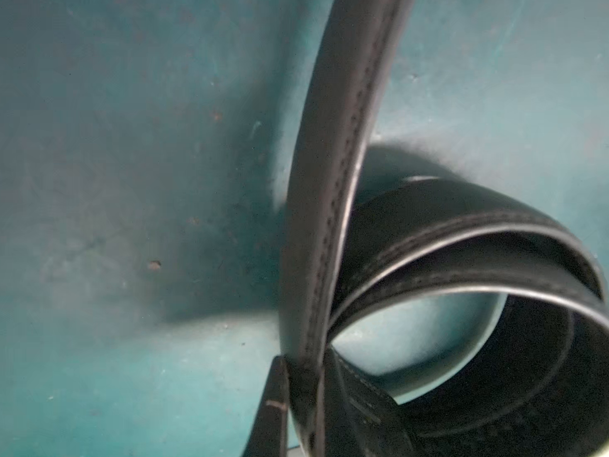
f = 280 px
depth at the surface at 29,35 = 7.0 cm
distance camera to the surface at 18,224 = 8.5 cm
the surface at 487,111-the surface at 316,406 closer to camera = the surface at 316,406
the surface at 260,358 camera depth = 12.3 cm
